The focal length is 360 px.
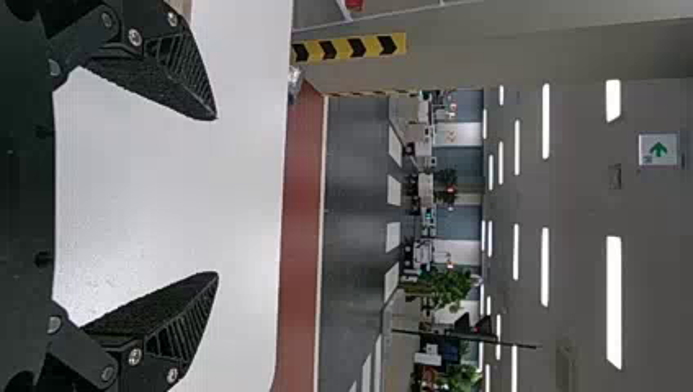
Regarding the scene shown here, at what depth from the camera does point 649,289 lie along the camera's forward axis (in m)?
2.874

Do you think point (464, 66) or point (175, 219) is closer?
point (175, 219)

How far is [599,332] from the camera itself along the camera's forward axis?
12.476ft

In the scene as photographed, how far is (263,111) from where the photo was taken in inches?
18.94

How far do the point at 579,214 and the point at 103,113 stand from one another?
17.128ft

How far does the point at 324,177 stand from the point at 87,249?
10.287 feet

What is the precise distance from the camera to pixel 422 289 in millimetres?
8529

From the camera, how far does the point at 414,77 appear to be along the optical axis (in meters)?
2.576

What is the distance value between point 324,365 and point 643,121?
3.649 meters

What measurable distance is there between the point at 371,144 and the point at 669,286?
369.4 centimetres

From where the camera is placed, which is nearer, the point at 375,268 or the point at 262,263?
the point at 262,263

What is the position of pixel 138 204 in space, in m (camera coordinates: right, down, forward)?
(-0.178, 0.009, 0.294)

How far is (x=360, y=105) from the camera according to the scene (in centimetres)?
463.2

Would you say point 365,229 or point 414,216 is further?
point 414,216

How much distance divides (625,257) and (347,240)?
2.757 m

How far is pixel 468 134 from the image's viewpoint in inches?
427.43

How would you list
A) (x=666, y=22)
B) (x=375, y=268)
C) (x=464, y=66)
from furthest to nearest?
(x=375, y=268), (x=464, y=66), (x=666, y=22)

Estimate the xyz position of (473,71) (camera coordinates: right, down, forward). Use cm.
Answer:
(82.9, -84.5, 241.7)

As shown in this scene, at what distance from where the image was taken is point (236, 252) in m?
0.431

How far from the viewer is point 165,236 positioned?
1.059 feet

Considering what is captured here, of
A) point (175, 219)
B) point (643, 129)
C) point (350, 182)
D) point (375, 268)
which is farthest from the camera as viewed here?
point (375, 268)

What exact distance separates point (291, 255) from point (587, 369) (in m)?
3.766

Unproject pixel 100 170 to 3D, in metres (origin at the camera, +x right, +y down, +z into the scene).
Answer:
(-0.186, -0.018, 0.261)
